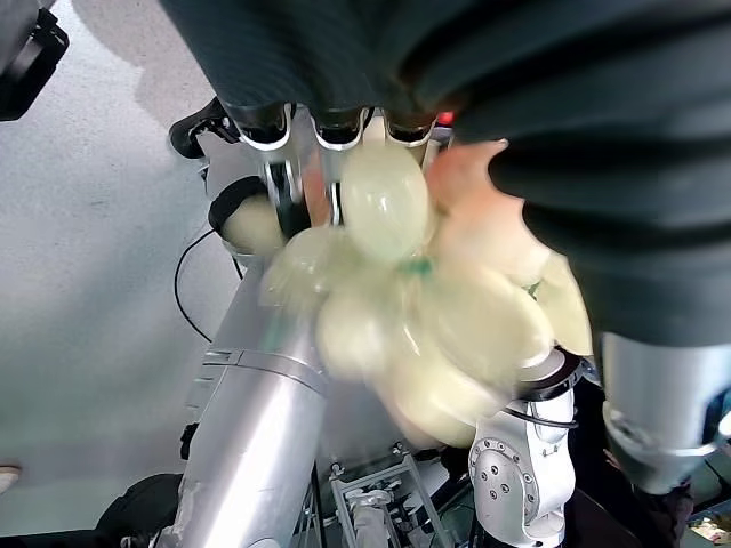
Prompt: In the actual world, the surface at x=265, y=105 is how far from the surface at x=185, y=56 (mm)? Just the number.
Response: 717

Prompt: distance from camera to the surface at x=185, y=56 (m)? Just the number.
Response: 0.61

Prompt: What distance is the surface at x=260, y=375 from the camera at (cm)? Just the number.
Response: 25

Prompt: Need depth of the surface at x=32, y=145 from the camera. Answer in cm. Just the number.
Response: 62

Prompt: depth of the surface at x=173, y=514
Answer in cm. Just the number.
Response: 24

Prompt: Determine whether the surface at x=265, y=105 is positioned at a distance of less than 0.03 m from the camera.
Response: nope

